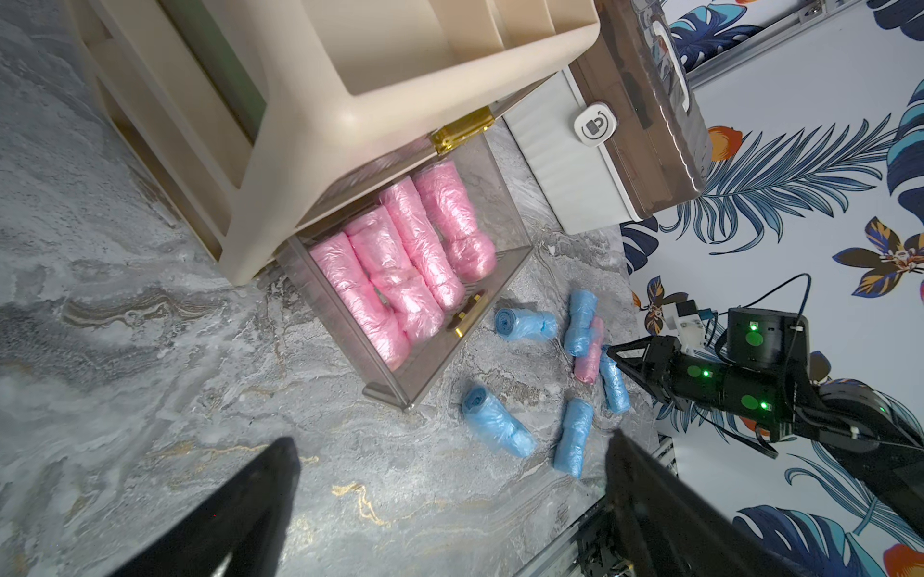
[request] In top-left-origin pixel coordinates, is the y of the pink roll at x=335, y=257 minus the y of the blue roll at x=498, y=429 negative or positive?
[reply] Negative
[request] Would a sideways shift to the camera's right take the gripper away from or toward the blue roll at x=498, y=429?
[reply] Toward
[request] In the OpenGL convention, where the camera looks down the negative z axis, which object has the more negative z value, the pink roll at x=335, y=257 or the blue roll at x=498, y=429?
[reply] The blue roll
[request] First claim: the pink roll at x=335, y=257 is closer to the camera than the blue roll at x=498, y=429. Second claim: the blue roll at x=498, y=429 is closer to the camera than the pink roll at x=335, y=257. Which should be rejected, the second claim or the first claim?
[reply] The second claim
[request] Would at least one of these be false in the camera view: 'the pink roll at x=335, y=257 is right of the gripper', 'the gripper is left of the pink roll at x=335, y=257'?
[reply] Yes
[request] Suppose a camera move to centre the beige organizer at x=274, y=106 is too large. Which side of centre will the beige organizer at x=274, y=106 end up on, left or right?
[reply] Right
